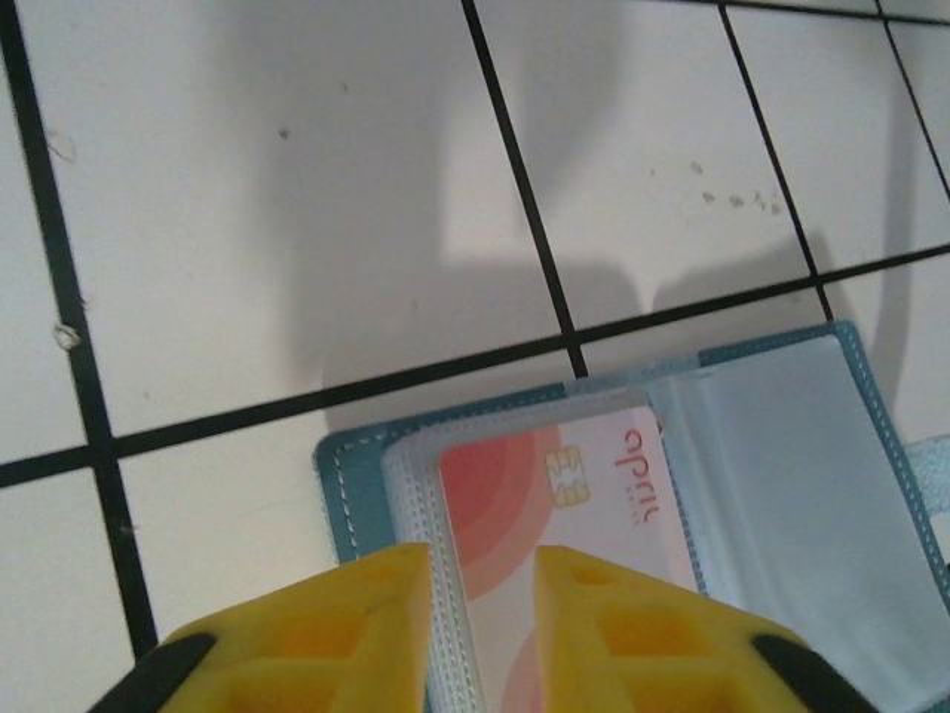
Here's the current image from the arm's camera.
Operator check: the card left or right of TCP? Right.
how far is the card in front of gripper along the direction its pointing About 2.9cm.
